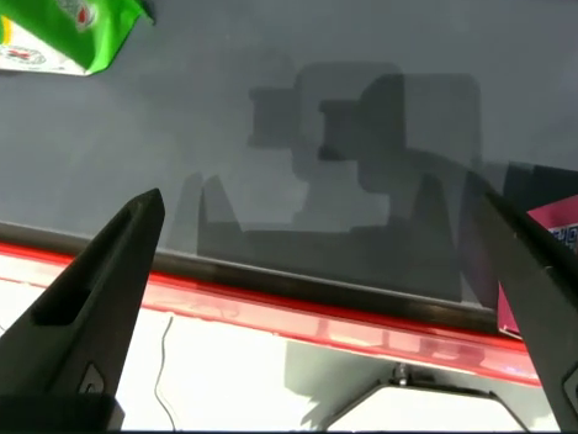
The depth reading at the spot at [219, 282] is 167 mm.
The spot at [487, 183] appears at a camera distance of 160 mm.
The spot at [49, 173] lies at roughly 175 mm from the camera.
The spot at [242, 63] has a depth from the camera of 176 mm.
